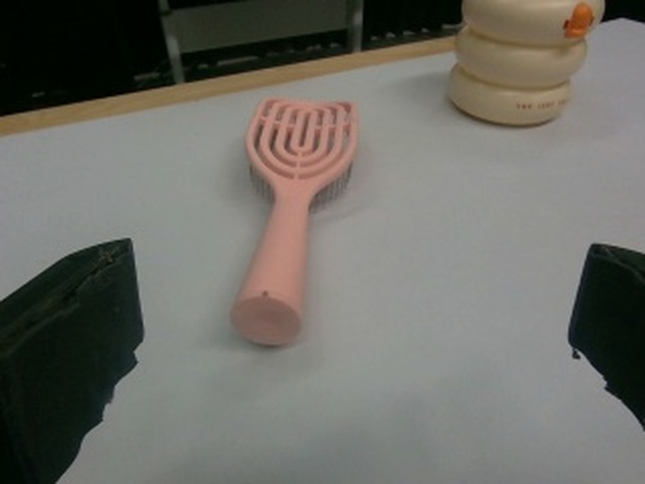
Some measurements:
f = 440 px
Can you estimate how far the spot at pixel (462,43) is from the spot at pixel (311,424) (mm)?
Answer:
Roughly 323 mm.
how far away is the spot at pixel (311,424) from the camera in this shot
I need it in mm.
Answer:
Roughly 174 mm.
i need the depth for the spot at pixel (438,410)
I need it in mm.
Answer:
Roughly 179 mm.
